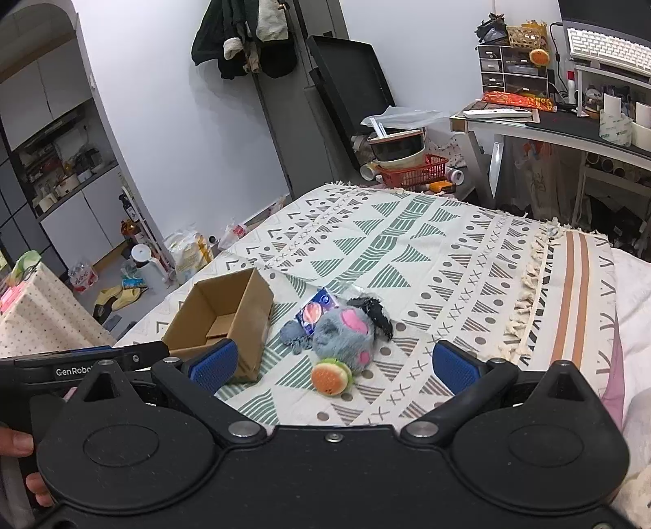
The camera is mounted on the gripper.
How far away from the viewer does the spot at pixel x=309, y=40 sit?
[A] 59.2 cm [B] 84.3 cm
[B]
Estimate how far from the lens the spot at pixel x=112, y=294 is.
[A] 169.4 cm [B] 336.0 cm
[A]
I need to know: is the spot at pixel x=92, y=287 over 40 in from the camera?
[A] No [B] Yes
[B]
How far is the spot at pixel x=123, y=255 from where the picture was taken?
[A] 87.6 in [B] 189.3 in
[A]
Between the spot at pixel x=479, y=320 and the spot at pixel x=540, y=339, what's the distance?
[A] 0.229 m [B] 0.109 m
[B]
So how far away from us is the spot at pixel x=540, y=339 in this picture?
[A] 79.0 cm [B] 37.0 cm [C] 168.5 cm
[B]
